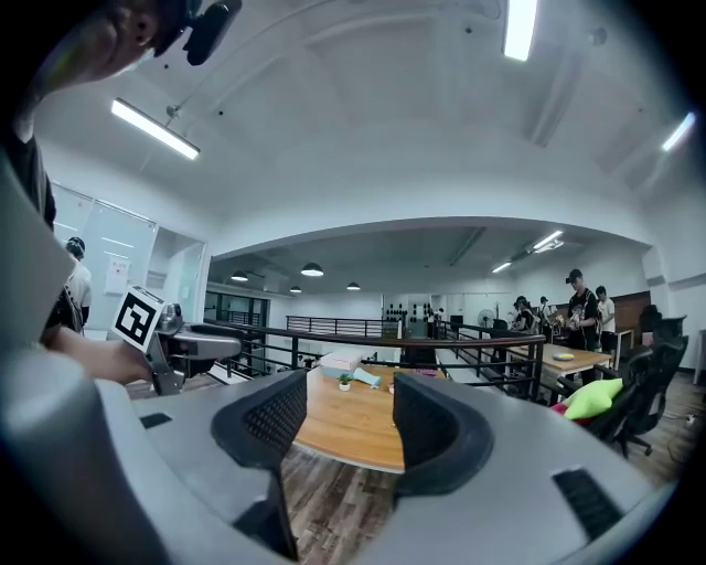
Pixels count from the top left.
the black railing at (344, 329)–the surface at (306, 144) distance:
683 centimetres.
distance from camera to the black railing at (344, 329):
751 centimetres.
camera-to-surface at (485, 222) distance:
135 centimetres.
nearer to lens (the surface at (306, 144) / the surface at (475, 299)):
The surface at (306, 144).
